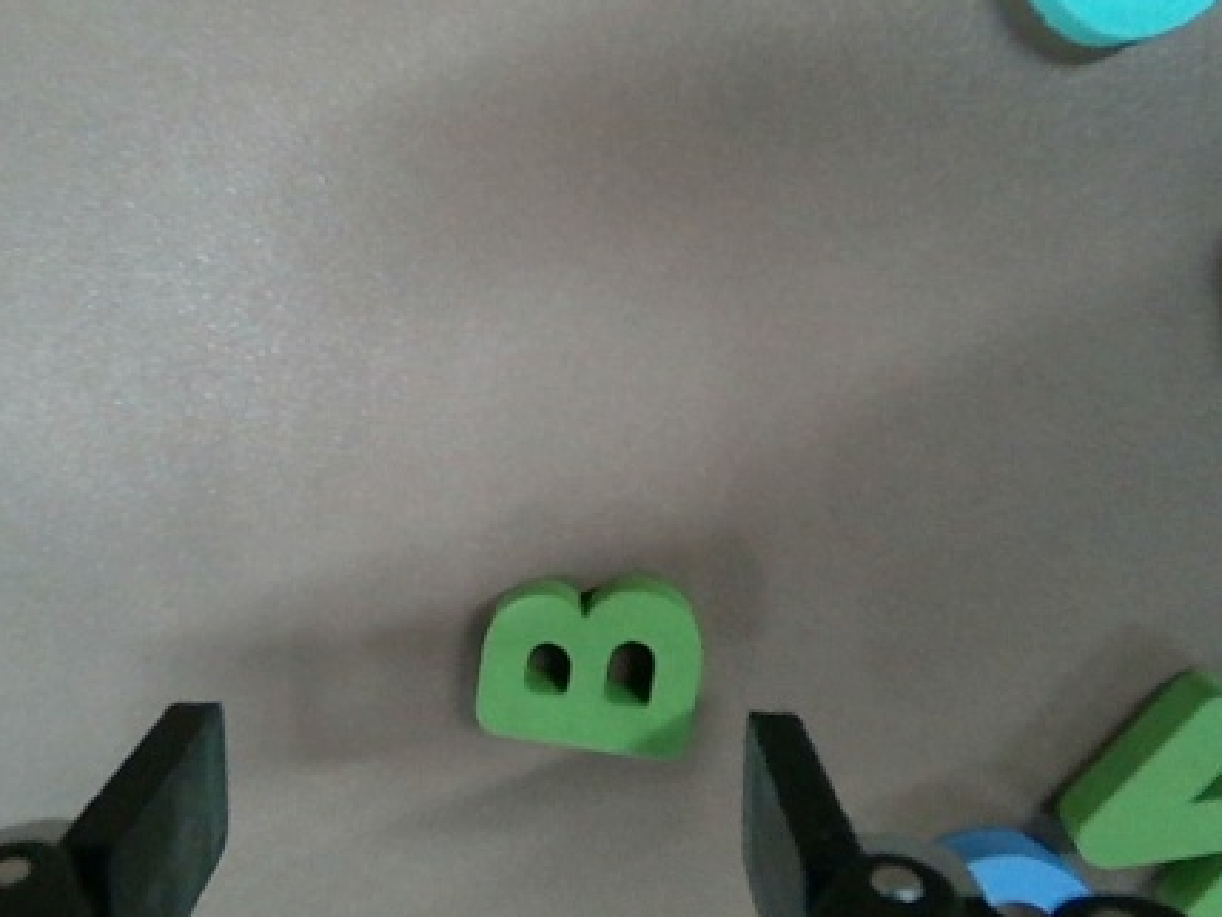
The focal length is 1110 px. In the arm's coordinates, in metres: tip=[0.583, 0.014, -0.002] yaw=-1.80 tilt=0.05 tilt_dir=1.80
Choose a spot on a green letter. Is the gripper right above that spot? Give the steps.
Green letter: pixel (548, 687)
Spot straight below the gripper: (485, 773)
Offset right in the image: about 0.010 m
Offset up in the image: about 0.016 m
Image right, in the arm's axes = (cos(yaw), sin(yaw)) = (cos(-1.80), sin(-1.80)) = (-0.227, -0.974)
Image up, in the arm's axes = (-sin(yaw), cos(yaw)) = (0.974, -0.227)
Move = offset right * image right + offset up * image up = 0.010 * (-0.227, -0.974) + 0.016 * (0.974, -0.227) = (0.013, -0.013) m
Target = tip + move = (0.583, 0.014) + (0.013, -0.013) = (0.596, 0.001) m
Length of the move = sqrt(0.013^2 + (-0.013)^2) = 0.018 m
Lined up (within 0.02 m)? 0.018 < 0.02, so yes
